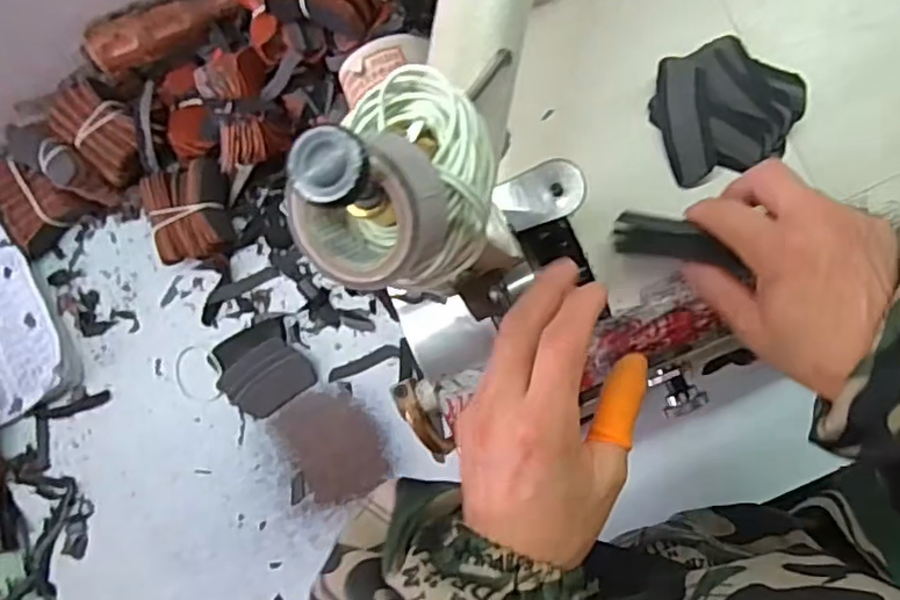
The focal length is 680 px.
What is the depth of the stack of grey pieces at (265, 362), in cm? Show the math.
Opposite edges: (222, 395), (296, 344)
Real size ≈ 7.6 cm
Apparent size = √((296 - 222)² + (395 - 344)²) = 90 px
Distance = focal length × real size / apparent size = 680 × 7.6 / 90 = 57.4 cm
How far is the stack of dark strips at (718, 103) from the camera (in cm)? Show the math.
Opposite edges: (661, 139), (805, 83)
Real size ≈ 8.8 cm
Apparent size = √((805 - 661)² + (139 - 83)²) = 155 px
Distance = focal length × real size / apparent size = 680 × 8.8 / 155 = 38.6 cm
